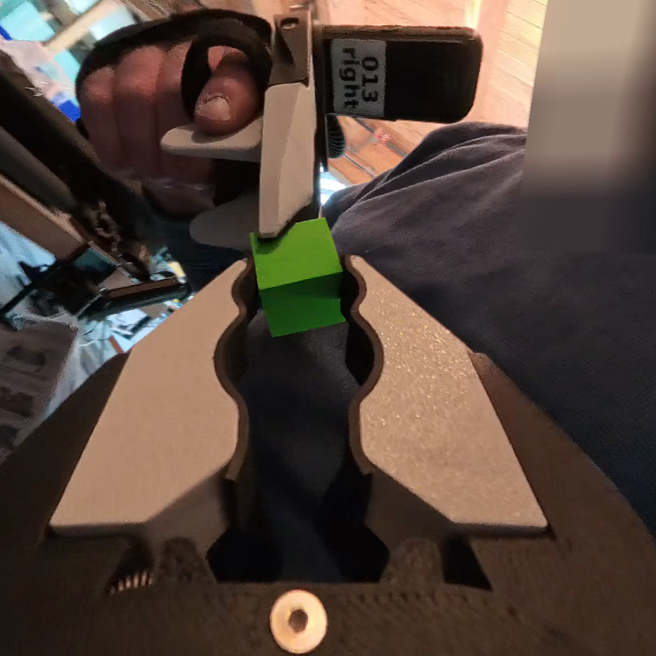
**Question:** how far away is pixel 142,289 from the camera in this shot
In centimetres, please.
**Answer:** around 55.9 centimeters

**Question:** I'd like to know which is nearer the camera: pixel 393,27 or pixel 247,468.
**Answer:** pixel 247,468

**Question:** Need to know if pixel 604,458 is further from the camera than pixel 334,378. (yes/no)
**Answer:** no

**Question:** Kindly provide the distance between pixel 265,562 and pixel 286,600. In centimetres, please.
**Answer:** around 23.0 centimeters

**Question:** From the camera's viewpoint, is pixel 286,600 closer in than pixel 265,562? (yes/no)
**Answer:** yes

